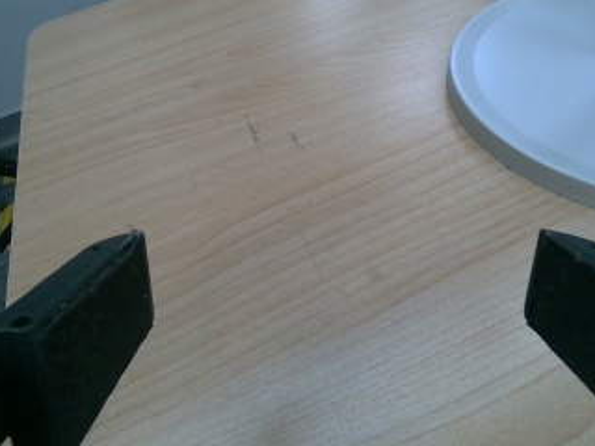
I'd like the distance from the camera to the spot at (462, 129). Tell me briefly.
Approximately 22.2 centimetres.
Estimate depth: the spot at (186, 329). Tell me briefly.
Around 17.5 centimetres.
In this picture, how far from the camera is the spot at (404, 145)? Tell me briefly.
Somewhere near 22.1 centimetres.
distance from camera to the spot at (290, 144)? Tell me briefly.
Close to 23.7 centimetres.
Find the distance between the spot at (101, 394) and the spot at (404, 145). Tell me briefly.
About 18.9 centimetres, straight-line.
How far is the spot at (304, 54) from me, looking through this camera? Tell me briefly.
It's 29.2 centimetres away.
